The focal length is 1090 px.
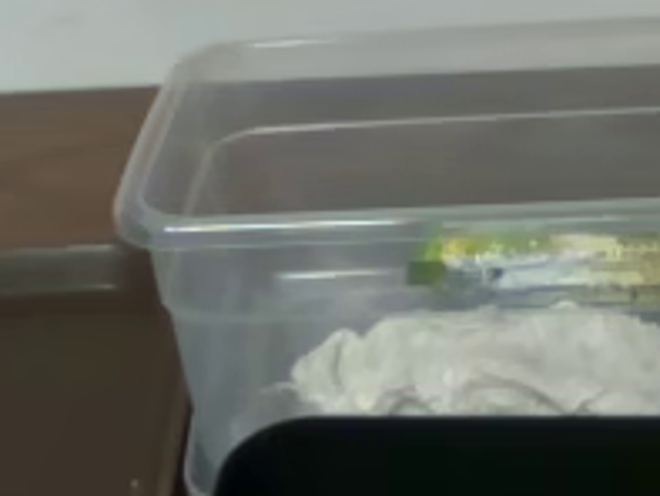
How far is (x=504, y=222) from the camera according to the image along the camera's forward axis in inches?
11.52

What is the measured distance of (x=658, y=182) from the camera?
0.426m

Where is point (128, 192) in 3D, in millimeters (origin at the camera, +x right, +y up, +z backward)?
(-56, 15, -301)

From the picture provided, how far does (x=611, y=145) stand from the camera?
0.414 metres

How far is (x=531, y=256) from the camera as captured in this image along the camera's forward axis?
30.3 centimetres

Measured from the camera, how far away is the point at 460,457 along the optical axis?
1.012 feet

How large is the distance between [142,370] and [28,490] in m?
0.066

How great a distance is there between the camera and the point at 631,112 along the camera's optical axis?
401 millimetres

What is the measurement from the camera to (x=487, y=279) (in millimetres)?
309

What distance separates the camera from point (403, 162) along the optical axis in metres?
0.415

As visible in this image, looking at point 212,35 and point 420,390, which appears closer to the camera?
point 420,390

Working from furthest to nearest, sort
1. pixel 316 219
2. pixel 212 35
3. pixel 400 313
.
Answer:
pixel 212 35 → pixel 400 313 → pixel 316 219

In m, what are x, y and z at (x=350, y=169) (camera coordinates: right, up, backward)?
(0.008, 0.030, -0.414)

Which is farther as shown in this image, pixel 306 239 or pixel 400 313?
pixel 400 313

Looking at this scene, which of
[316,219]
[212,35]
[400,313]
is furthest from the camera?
[212,35]

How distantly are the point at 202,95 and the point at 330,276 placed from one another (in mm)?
111

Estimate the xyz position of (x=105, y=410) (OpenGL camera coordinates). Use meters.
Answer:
(-0.079, -0.057, -0.383)

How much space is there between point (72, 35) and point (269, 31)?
11.6cm

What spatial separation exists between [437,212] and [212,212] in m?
0.119

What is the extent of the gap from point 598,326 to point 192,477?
5.19 inches

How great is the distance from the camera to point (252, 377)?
0.323m

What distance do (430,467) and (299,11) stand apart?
0.361m
